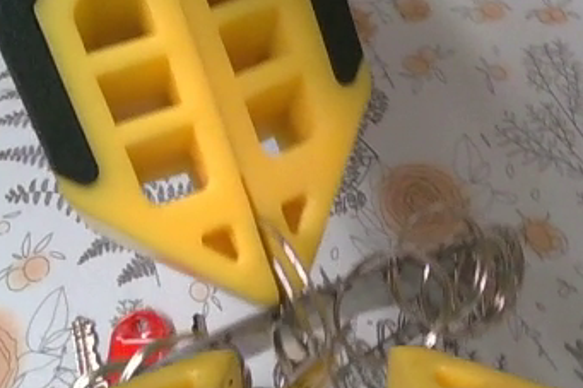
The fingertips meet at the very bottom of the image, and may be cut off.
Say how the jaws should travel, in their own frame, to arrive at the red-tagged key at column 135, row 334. Shift 0.066 m left, 0.110 m down and 0.130 m forward.
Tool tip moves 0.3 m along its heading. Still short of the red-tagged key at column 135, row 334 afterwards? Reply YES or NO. NO
